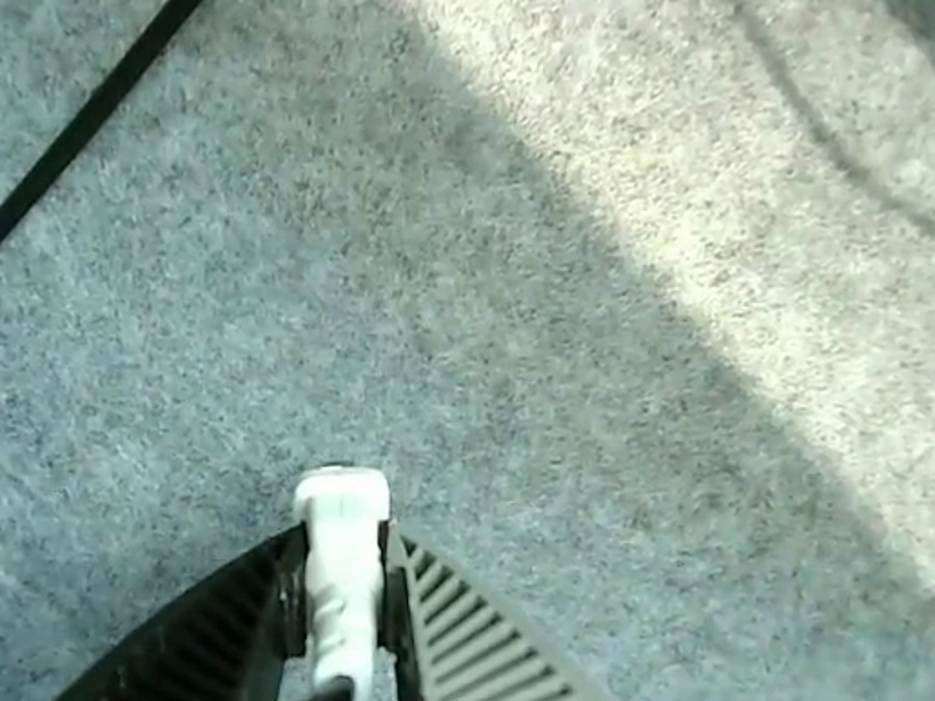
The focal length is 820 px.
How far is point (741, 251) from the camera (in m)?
0.156
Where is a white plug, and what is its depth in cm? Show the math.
Pixel: (340, 518)
Opposite edges: (305, 591), (382, 591)
Span in pixels = 382 - 305 = 77 px
True span ≈ 1.1 cm
Distance = focal length * true span / span in pixels = 820 * 1.1 / 77 = 11.7 cm
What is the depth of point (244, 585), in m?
0.116
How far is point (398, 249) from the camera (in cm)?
15.0
